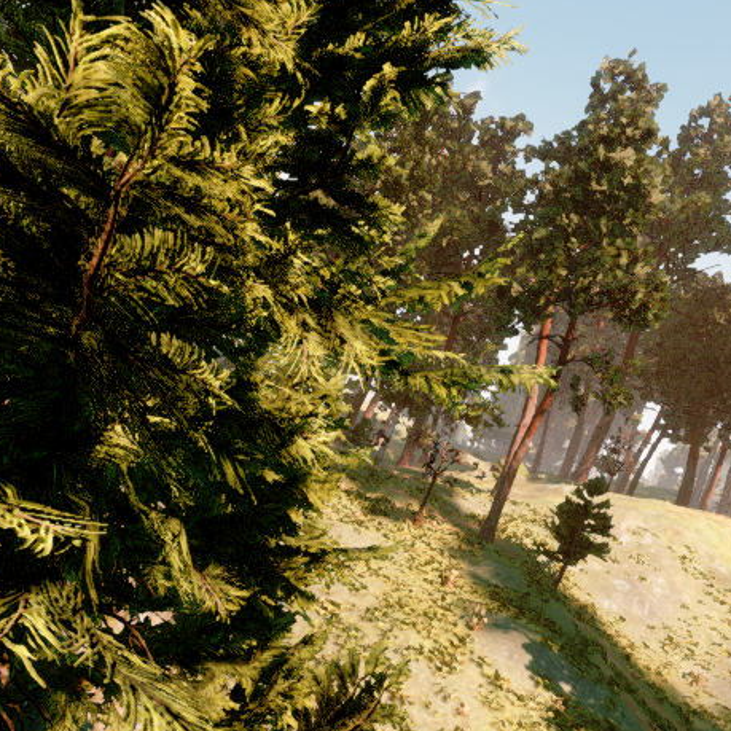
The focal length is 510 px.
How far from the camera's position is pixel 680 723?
20.6 m

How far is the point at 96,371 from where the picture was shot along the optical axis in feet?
5.72

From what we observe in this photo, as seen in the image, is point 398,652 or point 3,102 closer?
point 3,102

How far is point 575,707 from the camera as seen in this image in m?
15.3

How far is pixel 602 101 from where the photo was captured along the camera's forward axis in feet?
147

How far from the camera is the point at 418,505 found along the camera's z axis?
100ft

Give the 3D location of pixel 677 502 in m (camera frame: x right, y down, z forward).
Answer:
(28.97, 12.94, 49.12)

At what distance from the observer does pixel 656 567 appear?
100 feet

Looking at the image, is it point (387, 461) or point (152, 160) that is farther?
point (387, 461)

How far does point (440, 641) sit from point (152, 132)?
18.1 m

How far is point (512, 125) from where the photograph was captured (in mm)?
51421

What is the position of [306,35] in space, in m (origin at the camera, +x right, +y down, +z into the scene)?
(-0.40, -2.15, 3.42)

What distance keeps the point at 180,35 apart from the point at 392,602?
19.0m

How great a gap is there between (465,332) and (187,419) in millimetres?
45110

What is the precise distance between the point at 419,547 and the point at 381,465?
22.9m

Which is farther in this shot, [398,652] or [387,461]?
[387,461]

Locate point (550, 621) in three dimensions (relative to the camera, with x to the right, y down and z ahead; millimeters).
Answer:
(6925, 9744, 19350)

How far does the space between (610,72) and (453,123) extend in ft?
44.0

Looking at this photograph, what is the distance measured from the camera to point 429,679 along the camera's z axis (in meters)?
14.7

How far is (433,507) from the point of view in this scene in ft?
103

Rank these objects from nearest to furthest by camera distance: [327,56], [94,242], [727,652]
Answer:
[94,242]
[327,56]
[727,652]

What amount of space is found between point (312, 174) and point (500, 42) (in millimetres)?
1890

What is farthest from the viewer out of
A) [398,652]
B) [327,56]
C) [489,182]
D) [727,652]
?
[489,182]
